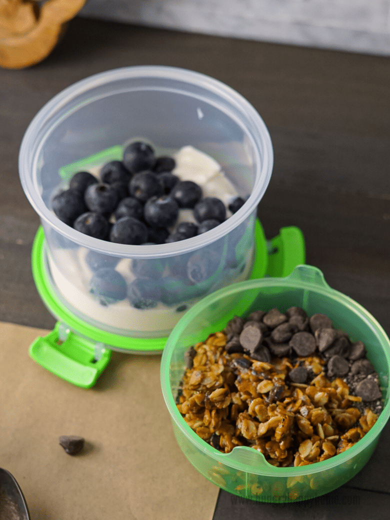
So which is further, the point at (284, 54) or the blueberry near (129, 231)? point at (284, 54)
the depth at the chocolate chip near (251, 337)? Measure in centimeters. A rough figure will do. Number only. 35
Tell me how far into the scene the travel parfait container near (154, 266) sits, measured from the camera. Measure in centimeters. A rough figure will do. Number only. 35
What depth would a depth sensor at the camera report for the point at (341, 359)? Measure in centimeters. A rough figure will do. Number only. 35
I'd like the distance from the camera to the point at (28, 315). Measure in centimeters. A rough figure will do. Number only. 39
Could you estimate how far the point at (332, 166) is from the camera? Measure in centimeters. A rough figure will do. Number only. 45
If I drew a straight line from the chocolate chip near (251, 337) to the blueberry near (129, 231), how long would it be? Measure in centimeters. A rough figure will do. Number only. 7
